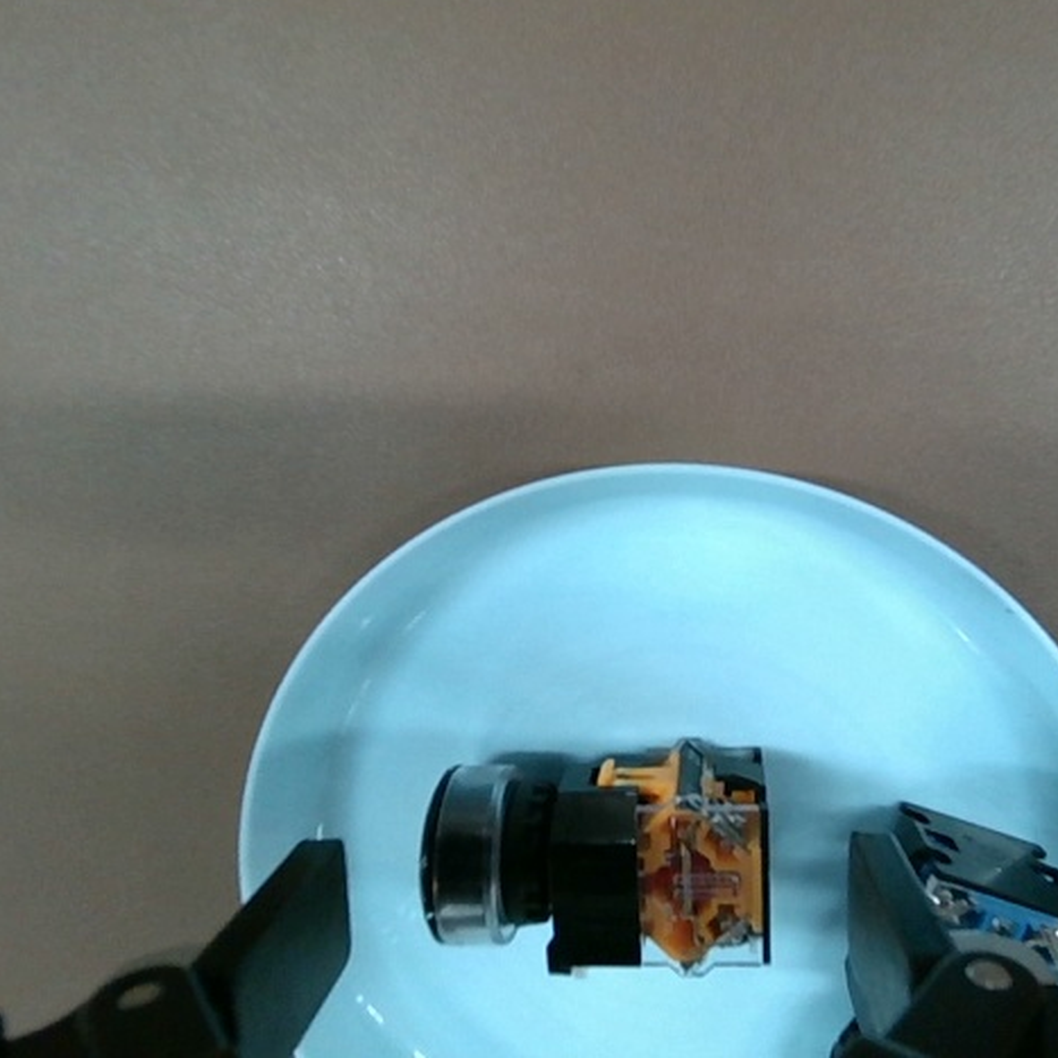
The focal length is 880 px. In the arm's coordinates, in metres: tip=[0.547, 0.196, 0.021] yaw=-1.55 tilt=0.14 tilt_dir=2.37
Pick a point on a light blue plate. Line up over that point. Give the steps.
Light blue plate: pixel (673, 585)
Where the gripper would land: (602, 856)
Offset right in the image ≈ 0.012 m
Offset up in the image ≈ 0.045 m
Image right, in the arm's axes = (cos(yaw), sin(yaw)) = (cos(-1.55), sin(-1.55)) = (0.021, -1.000)
Image up, in the arm's axes = (-sin(yaw), cos(yaw)) = (1.000, 0.021)
Move = offset right × image right + offset up × image up = 0.012 × (0.021, -1.000) + 0.045 × (1.000, 0.021) = (0.045, -0.011) m
New position = tip + move = (0.547, 0.196) + (0.045, -0.011) = (0.592, 0.185) m
Distance to move = √(0.045² + (-0.011)²) = 0.046 m
Lined up before moving (within 0.02 m)? 0.046 ≥ 0.02, so no
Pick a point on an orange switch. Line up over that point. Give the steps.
Orange switch: pixel (651, 862)
Where the gripper would land: (602, 856)
Offset right in the image ≈ 0.009 m
Offset up in the image ≈ -0.002 m
Image right, in the arm's axes = (cos(yaw), sin(yaw)) = (cos(-1.55), sin(-1.55)) = (0.021, -1.000)
Image up, in the arm's axes = (-sin(yaw), cos(yaw)) = (1.000, 0.021)
Move = offset right × image right + offset up × image up = 0.009 × (0.021, -1.000) + (-0.002) × (1.000, 0.021) = (-0.002, -0.009) m
New position = tip + move = (0.547, 0.196) + (-0.002, -0.009) = (0.545, 0.187) m
Distance to move = √((-0.002)² + (-0.009)²) = 0.009 m
Lined up before moving (within 0.02 m)? 0.009 < 0.02, so yes
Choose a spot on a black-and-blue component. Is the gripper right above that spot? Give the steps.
Black-and-blue component: pixel (993, 886)
Where the gripper would land: (602, 856)
Offset right in the image ≈ 0.074 m
Offset up in the image ≈ -0.009 m
Image right, in the arm's axes = (cos(yaw), sin(yaw)) = (cos(-1.55), sin(-1.55)) = (0.021, -1.000)
Image up, in the arm's axes = (-sin(yaw), cos(yaw)) = (1.000, 0.021)
Move = offset right × image right + offset up × image up = 0.074 × (0.021, -1.000) + (-0.009) × (1.000, 0.021) = (-0.007, -0.074) m
New position = tip + move = (0.547, 0.196) + (-0.007, -0.074) = (0.540, 0.122) m
Distance to move = √((-0.007)² + (-0.074)²) = 0.074 m
Lined up (within 0.02 m)? 0.074 ≥ 0.02, so no
